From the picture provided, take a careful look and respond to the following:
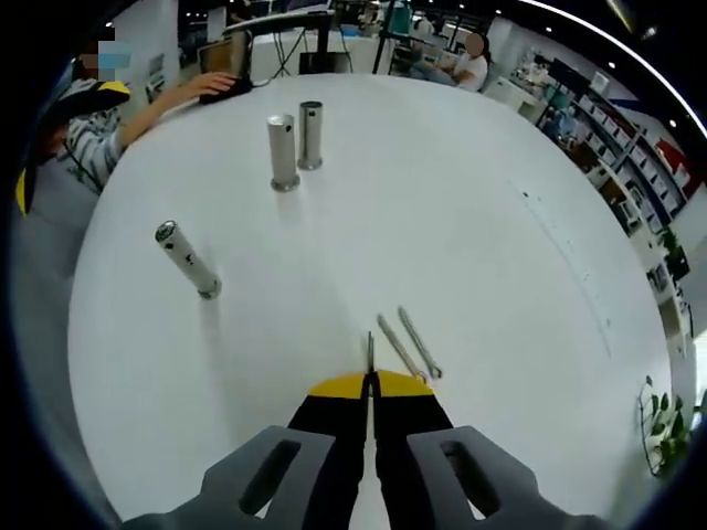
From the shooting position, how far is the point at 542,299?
0.177 meters

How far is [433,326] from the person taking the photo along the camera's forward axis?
0.149 m

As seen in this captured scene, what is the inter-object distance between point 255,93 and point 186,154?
21.5 centimetres

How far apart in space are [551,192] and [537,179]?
0.036 metres

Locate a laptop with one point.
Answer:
(221, 55)

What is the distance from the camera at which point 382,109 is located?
311 millimetres

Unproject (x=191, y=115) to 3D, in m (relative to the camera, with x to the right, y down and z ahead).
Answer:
(-0.308, -0.274, 0.260)

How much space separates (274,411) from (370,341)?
0.072 m

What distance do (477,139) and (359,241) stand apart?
318 mm

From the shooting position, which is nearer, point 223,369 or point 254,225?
point 223,369

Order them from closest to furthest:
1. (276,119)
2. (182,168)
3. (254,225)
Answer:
(276,119)
(254,225)
(182,168)

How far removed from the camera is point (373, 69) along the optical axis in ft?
4.374

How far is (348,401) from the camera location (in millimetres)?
76

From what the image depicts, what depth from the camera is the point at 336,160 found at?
8.62 inches

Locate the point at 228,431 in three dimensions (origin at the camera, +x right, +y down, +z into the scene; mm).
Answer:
(-79, 94, 94)

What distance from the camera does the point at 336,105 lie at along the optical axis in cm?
29.7

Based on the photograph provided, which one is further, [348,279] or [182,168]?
[182,168]

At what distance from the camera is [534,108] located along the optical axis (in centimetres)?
213.1

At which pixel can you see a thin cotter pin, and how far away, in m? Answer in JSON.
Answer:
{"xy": [370, 351], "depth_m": 0.133}
